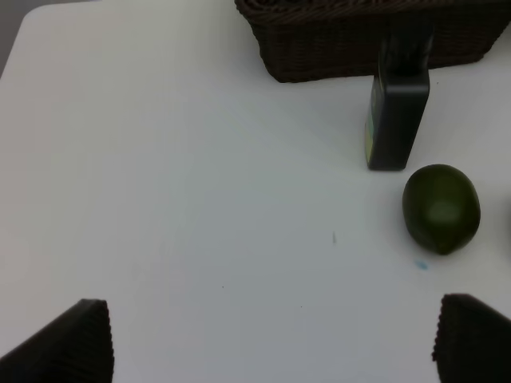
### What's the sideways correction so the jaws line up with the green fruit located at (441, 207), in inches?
For the green fruit located at (441, 207): 5.3 in right.

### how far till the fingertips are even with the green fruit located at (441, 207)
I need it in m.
Around 0.232 m to go.

